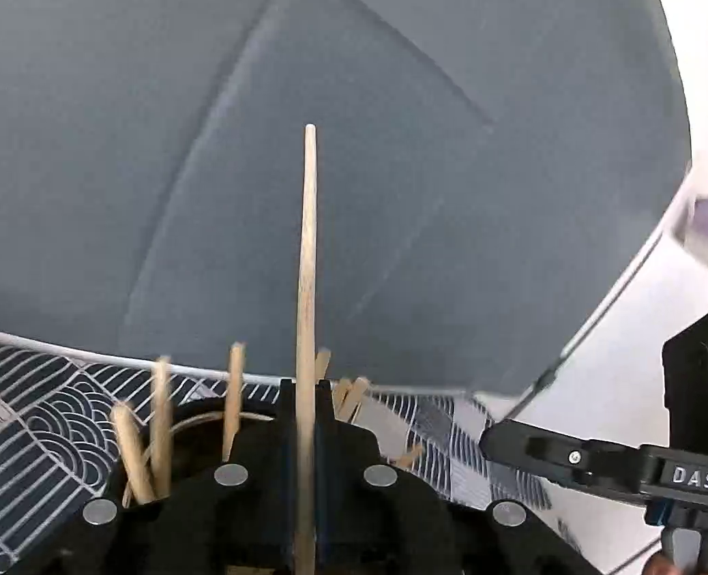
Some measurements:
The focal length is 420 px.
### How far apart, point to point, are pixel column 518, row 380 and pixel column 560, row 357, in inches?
5.7

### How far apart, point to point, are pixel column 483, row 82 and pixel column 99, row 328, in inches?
13.3

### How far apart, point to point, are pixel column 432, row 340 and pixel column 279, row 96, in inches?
13.3

